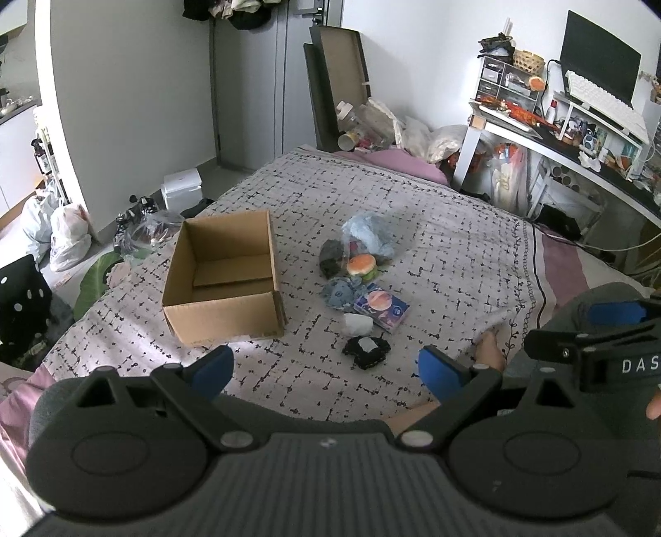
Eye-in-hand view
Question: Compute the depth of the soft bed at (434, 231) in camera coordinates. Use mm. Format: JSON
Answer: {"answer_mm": 636}

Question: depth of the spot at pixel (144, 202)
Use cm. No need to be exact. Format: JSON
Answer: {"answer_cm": 127}

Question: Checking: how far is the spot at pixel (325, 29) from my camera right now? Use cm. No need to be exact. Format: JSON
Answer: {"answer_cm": 79}

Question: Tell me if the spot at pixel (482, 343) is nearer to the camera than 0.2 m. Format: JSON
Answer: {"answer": false}

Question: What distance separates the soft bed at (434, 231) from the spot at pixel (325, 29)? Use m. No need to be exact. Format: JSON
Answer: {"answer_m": 0.79}

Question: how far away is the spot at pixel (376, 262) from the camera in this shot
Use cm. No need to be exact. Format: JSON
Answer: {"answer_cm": 51}

